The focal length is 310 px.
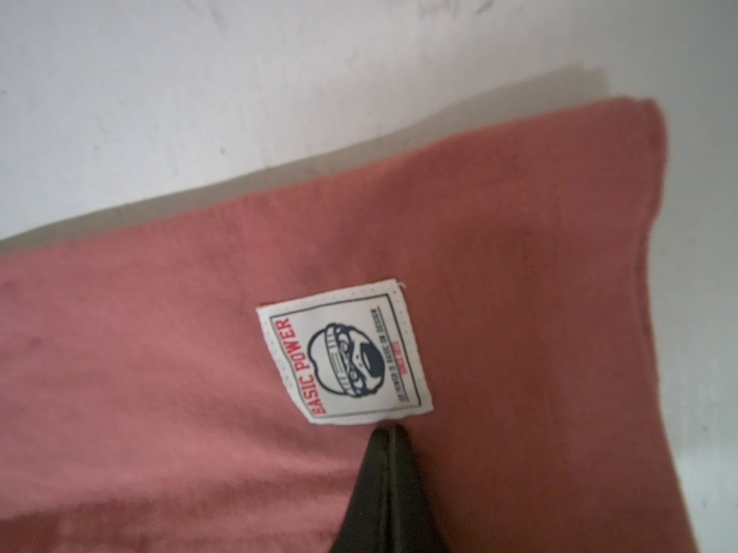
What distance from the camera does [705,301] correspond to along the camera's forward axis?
0.074m

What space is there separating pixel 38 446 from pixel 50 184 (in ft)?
0.270

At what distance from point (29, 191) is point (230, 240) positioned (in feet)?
0.232

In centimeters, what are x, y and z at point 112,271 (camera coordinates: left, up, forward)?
(7.2, 0.2, 9.1)

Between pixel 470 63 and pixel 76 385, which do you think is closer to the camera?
pixel 470 63

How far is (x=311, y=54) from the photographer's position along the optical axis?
0.256ft

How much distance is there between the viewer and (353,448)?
0.312 ft

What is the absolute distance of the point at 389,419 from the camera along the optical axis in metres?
0.089

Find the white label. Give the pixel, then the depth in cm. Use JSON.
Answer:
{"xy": [344, 351], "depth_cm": 8.6}

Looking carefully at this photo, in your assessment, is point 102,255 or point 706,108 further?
point 102,255

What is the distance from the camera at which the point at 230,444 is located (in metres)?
0.100

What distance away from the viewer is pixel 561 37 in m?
0.068

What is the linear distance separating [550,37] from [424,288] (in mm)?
62

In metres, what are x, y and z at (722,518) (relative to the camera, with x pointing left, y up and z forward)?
(-0.102, -0.066, 0.085)

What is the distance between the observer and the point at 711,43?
63mm

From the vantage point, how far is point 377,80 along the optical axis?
0.077m

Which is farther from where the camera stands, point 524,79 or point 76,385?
point 76,385

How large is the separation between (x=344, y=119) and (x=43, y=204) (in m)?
0.097
